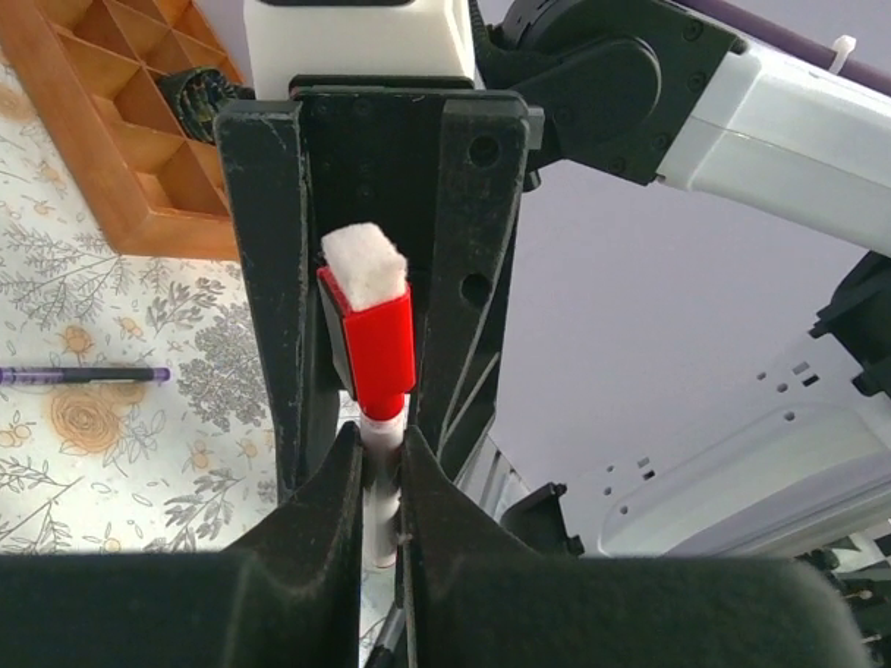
How far ahead of the fingertips, along the gripper's axis, is the purple pen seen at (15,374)? In inches, please. Tell me briefly. Around 4.9 in to go.
Left or right: where is the purple pen relative to the jaws? Tell me briefly. I'm going with left.
